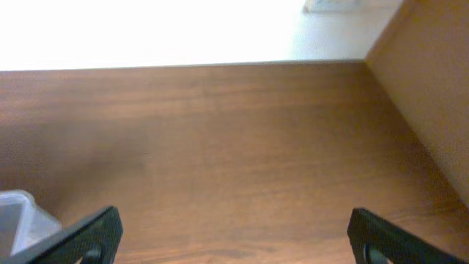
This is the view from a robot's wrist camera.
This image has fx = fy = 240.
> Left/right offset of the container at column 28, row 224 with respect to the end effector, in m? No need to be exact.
left: 0.22
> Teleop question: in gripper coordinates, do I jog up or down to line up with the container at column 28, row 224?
down
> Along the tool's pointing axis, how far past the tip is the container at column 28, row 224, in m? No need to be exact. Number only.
0.12
